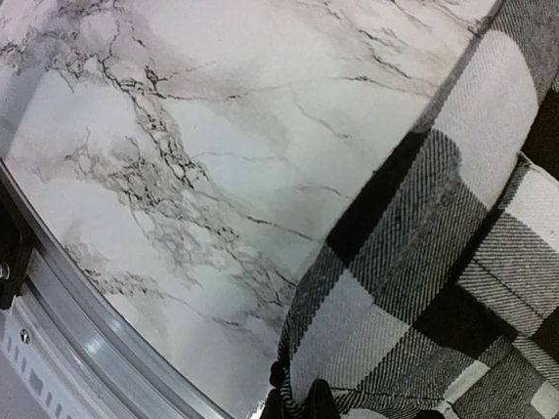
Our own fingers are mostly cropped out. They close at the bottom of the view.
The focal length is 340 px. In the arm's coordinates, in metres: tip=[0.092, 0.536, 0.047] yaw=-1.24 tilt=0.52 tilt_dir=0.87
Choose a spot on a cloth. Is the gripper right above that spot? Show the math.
Cloth: at (447, 312)
Going straight down, the gripper lands at: (311, 361)
Gap right in the image ≈ 0.046 m
Gap up in the image ≈ 0.027 m
Image right, in the arm's axes = (cos(yaw), sin(yaw)) = (cos(-1.24), sin(-1.24)) = (0.325, -0.946)
Image up, in the arm's axes = (-sin(yaw), cos(yaw)) = (0.946, 0.325)
Move = gap right × image right + gap up × image up = 0.046 × (0.325, -0.946) + 0.027 × (0.946, 0.325) = (0.040, -0.035) m
New position = tip + move = (0.092, 0.536) + (0.040, -0.035) = (0.132, 0.501) m
Length of the move = √(0.040² + (-0.035)²) = 0.053 m
Lined up (within 0.02 m)? 0.053 ≥ 0.02, so no
